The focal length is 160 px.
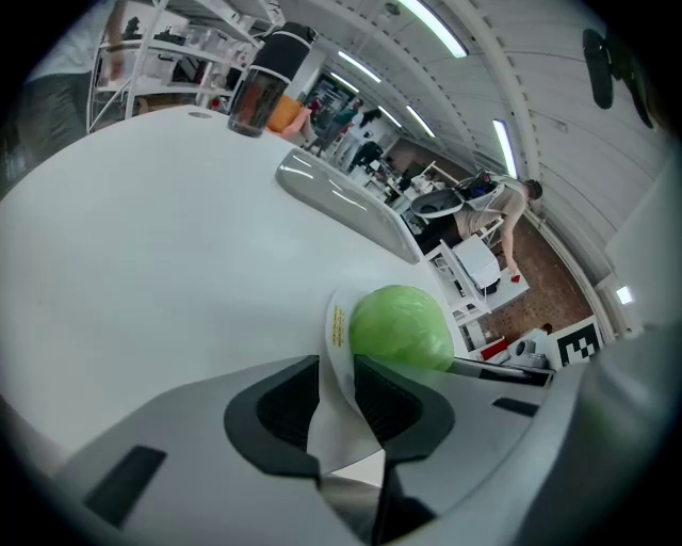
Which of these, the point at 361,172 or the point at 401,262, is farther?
the point at 361,172

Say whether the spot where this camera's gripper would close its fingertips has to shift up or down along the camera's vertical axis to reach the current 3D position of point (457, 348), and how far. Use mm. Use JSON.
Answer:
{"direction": "down", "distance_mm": 109}

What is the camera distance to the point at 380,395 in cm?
7.6

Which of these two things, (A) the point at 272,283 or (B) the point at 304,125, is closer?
(A) the point at 272,283

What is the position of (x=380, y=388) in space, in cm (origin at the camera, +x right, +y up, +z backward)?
(2.3, -6.3, -7.6)

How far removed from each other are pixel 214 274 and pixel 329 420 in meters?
0.129

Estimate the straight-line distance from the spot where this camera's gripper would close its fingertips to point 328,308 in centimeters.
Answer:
4.1

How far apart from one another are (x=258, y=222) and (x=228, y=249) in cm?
4.8

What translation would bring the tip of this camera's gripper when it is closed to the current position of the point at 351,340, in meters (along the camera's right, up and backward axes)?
(0.002, -0.002, -0.017)

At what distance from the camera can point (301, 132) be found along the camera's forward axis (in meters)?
1.628

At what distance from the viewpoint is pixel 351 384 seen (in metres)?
0.106

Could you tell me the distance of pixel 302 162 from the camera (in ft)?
1.040

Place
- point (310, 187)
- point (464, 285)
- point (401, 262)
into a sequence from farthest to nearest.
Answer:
point (464, 285) > point (401, 262) > point (310, 187)

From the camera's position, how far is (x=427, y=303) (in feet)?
0.387

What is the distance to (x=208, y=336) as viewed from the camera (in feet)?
0.252

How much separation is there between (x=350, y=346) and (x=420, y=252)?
0.455m

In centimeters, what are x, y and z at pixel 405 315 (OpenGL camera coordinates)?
(4.7, -3.0, -10.9)

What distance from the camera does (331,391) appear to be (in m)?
0.100

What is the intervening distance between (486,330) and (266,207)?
390.0 centimetres

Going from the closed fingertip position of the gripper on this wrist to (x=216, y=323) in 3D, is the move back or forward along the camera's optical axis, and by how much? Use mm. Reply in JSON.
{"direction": "back", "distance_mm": 26}

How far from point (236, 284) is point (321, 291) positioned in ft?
0.240

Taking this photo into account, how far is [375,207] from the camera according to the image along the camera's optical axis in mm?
441

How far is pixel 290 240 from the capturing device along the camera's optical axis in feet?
0.536

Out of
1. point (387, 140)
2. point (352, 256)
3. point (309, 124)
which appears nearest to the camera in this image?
point (352, 256)

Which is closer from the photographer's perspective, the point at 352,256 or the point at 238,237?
the point at 238,237

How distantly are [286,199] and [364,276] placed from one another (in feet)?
0.482

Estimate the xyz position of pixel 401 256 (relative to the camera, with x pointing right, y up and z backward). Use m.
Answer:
(0.132, 0.036, -0.332)
